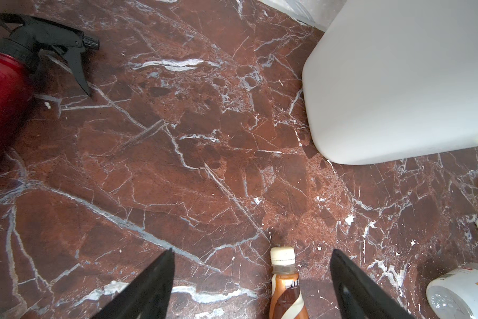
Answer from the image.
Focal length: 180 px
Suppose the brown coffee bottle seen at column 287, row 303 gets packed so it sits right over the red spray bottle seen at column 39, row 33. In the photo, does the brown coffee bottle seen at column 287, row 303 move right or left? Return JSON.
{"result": "left"}
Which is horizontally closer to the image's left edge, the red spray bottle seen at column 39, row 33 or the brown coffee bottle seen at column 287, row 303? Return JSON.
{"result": "the red spray bottle"}
